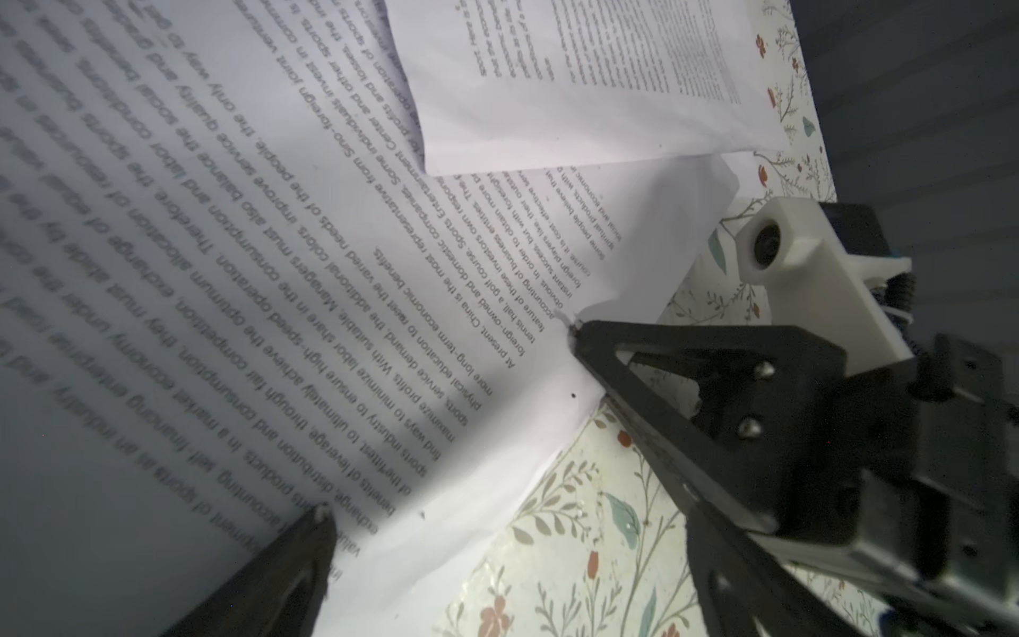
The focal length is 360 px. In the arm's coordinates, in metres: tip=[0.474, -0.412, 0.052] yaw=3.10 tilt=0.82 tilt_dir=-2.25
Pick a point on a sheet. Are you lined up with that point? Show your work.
Sheet: pixel (284, 317)
Spot straight below the gripper: (458, 496)
Error right in the image ≈ -0.053 m
Error up in the image ≈ 0.052 m
Image right, in the arm's axes = (cos(yaw), sin(yaw)) = (cos(3.10), sin(3.10)) = (-0.999, 0.042)
Image up, in the arm's axes = (-sin(yaw), cos(yaw)) = (-0.042, -0.999)
Move = error right × image right + error up × image up = -0.053 × (-0.999, 0.042) + 0.052 × (-0.042, -0.999) = (0.051, -0.054) m
New position = tip + move = (0.474, -0.412) + (0.051, -0.054) = (0.525, -0.466) m
Distance to move = √(0.051² + (-0.054)²) = 0.074 m
Lined up (within 0.02 m)? 0.074 ≥ 0.02, so no
